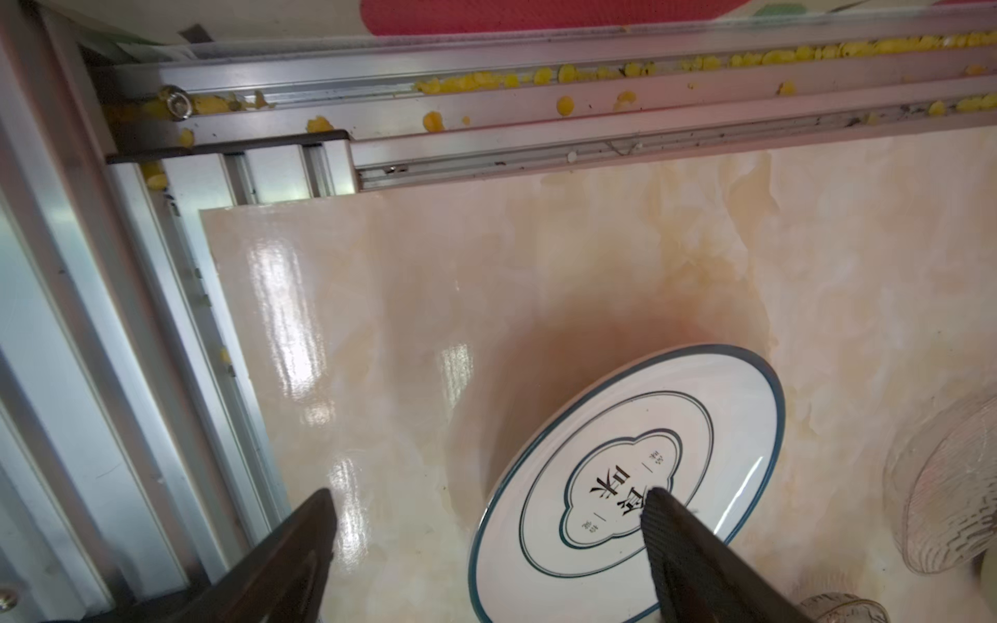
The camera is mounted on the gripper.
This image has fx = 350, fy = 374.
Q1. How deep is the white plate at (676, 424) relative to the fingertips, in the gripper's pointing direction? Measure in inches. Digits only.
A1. 2.5

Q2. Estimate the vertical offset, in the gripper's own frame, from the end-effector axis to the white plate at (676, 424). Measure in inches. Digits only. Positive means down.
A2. 1.4

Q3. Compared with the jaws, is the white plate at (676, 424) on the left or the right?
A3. right

